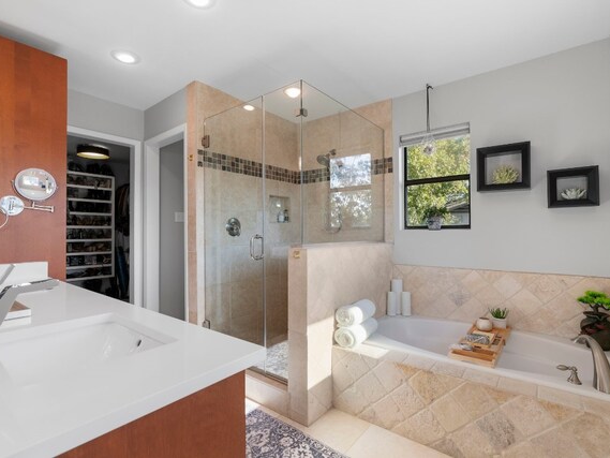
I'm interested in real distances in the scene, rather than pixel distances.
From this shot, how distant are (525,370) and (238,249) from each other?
2288 millimetres

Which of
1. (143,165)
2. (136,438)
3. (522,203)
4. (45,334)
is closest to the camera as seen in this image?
(136,438)

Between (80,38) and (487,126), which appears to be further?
(487,126)

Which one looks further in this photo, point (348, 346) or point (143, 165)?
point (143, 165)

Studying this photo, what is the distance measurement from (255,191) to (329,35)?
1275mm

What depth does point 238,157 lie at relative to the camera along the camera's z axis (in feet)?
8.96

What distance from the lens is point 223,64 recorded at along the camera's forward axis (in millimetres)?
2397

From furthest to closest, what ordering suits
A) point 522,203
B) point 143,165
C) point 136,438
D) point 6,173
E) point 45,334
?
point 143,165 > point 522,203 > point 6,173 > point 45,334 > point 136,438

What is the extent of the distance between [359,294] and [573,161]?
68.0 inches

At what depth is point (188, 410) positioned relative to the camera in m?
0.68

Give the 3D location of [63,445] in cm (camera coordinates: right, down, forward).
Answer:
(-37, 33, 48)

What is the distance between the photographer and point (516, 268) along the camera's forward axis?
243cm

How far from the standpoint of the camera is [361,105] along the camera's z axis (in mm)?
3144

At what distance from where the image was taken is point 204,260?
2.73 m

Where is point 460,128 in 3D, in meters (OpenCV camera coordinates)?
(1.28, -0.83, 2.65)

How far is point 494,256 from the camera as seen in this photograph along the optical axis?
2.51 metres

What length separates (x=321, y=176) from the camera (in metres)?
2.62

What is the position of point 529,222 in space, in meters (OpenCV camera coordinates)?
(1.64, -0.05, 2.37)

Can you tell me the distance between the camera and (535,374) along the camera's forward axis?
66.7 inches

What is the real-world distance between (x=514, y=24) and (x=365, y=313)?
2.05 meters

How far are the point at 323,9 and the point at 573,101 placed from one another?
182 cm

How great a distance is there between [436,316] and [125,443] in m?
2.64

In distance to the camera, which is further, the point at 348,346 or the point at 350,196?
the point at 350,196
